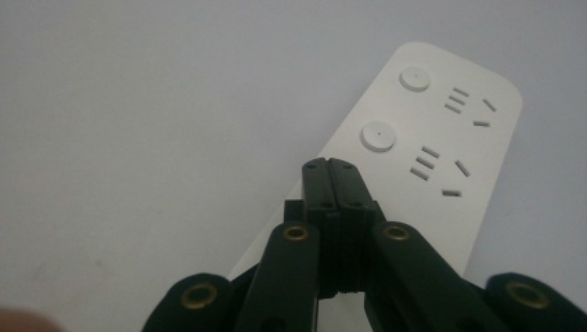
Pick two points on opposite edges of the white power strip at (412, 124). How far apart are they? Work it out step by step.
True span ~ 6.8 cm
Opposite edges: (367, 90), (493, 184)
Span in pixels = sqrt((493 - 367)**2 + (184 - 90)**2) = 157 px
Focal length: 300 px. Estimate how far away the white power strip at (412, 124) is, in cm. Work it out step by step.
Depth = focal length * true span / span in pixels = 300 * 6.8 / 157 = 13.0 cm
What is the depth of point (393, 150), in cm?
12.9
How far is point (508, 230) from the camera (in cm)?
14.8
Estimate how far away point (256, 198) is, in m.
0.145
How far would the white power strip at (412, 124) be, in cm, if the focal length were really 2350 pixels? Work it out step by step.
Depth = focal length * true span / span in pixels = 2350 * 6.8 / 157 = 101.8 cm
